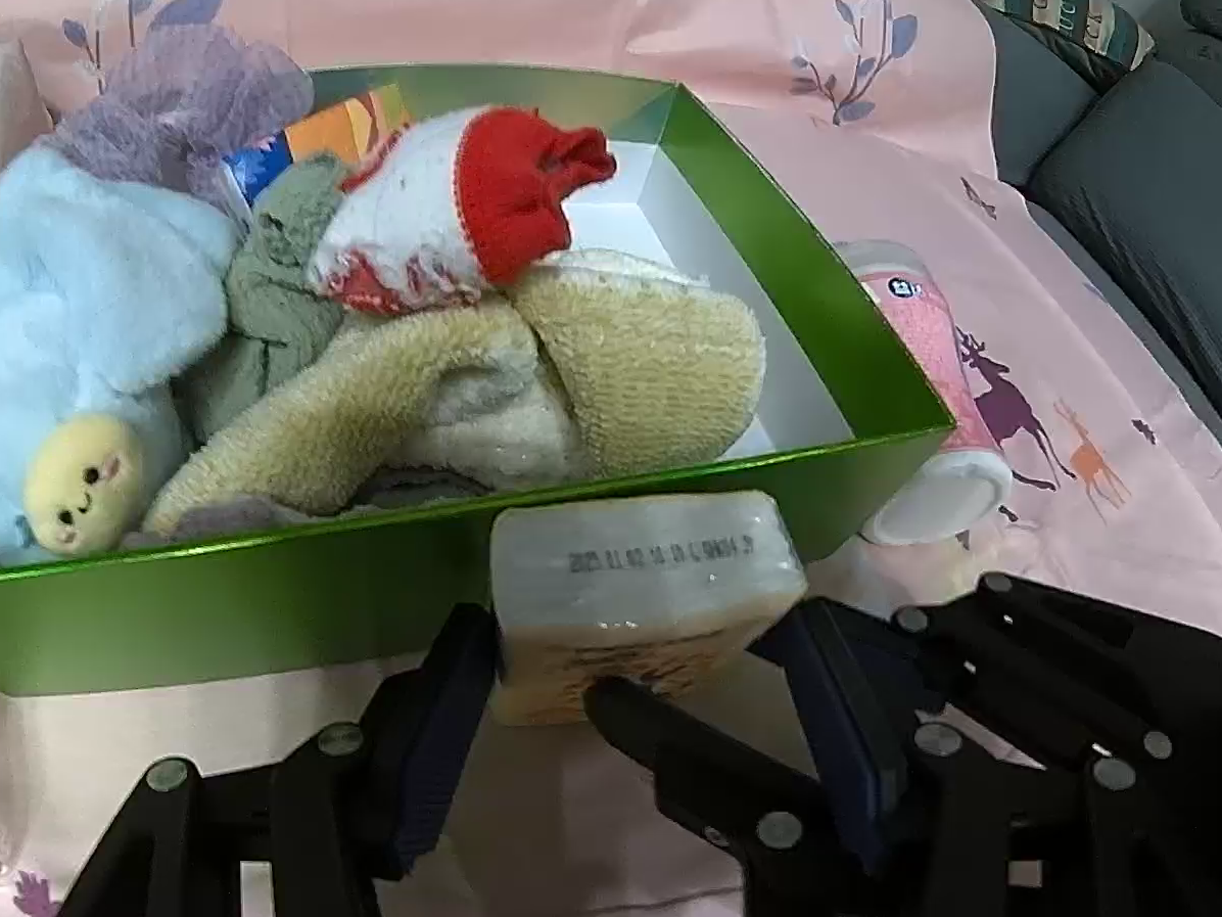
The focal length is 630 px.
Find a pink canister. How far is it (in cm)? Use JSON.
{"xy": [935, 333], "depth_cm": 20.4}
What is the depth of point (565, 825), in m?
0.13
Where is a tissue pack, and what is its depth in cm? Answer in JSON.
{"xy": [645, 558], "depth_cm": 10.1}
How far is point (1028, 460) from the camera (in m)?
0.27
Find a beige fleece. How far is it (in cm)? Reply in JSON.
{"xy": [624, 364], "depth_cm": 13.5}
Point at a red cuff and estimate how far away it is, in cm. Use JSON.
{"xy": [430, 200], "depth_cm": 10.4}
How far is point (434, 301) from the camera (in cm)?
11.7
